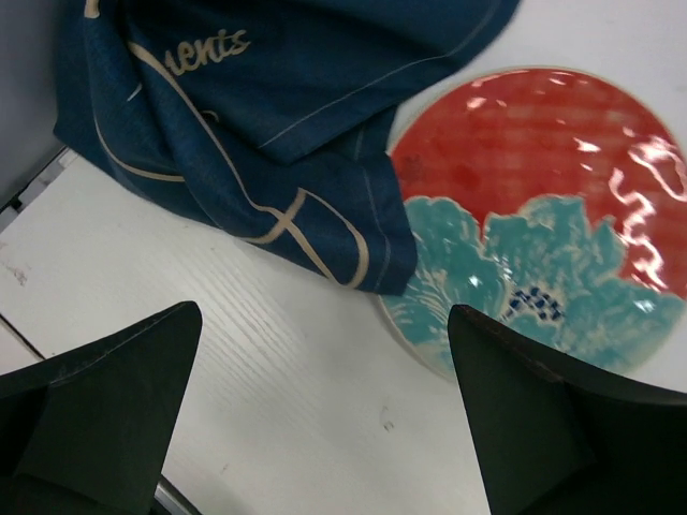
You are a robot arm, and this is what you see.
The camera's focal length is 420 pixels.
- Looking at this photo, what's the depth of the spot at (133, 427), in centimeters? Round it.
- About 10 centimeters
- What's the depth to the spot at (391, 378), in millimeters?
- About 285 millimeters
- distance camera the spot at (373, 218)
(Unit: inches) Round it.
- About 10 inches
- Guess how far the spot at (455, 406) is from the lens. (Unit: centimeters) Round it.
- About 29 centimeters
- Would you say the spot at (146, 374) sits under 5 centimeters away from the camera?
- Nope
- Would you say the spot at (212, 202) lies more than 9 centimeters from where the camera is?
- Yep
